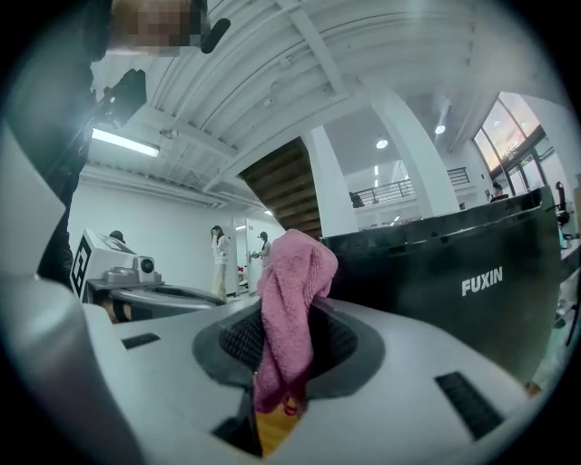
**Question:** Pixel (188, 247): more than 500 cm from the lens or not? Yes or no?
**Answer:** no

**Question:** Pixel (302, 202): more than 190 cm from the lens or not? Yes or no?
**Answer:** yes

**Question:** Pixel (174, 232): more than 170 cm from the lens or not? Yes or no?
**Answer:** yes

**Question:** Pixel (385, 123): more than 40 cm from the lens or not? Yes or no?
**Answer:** yes

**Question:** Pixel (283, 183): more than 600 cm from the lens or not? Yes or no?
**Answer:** no

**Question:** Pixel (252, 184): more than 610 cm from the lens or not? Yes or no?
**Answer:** no

